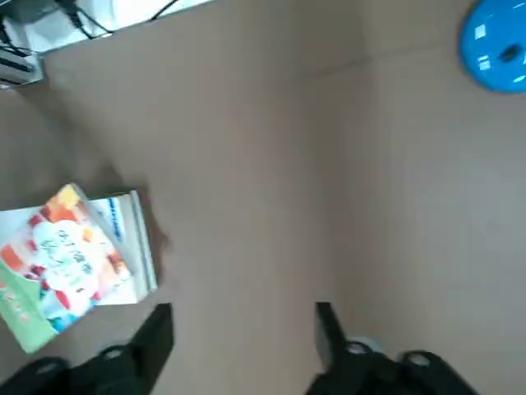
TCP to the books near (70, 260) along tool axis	323 millimetres
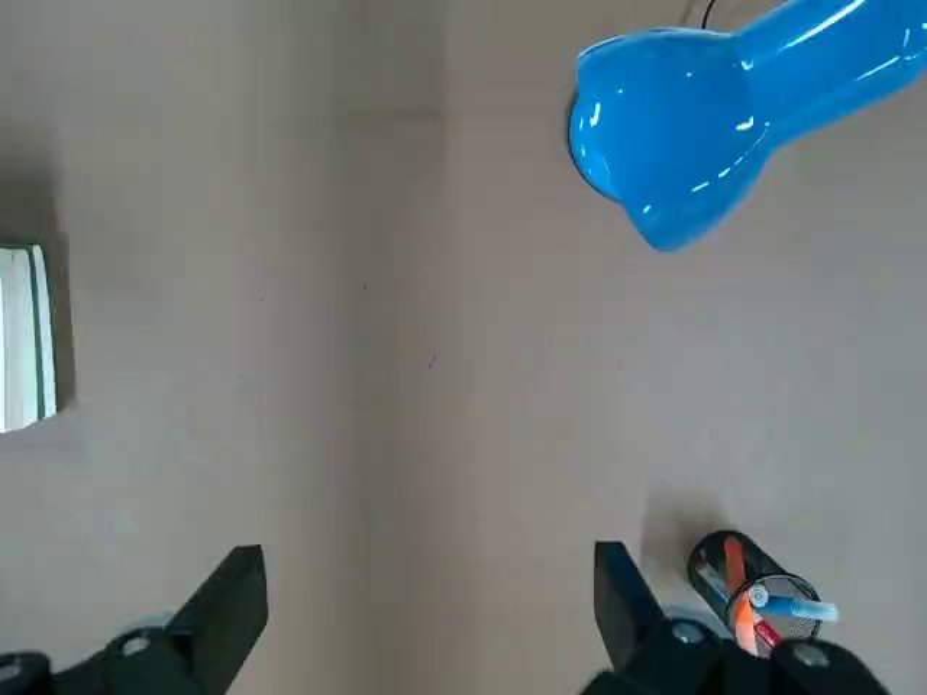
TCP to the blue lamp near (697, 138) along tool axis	97 millimetres
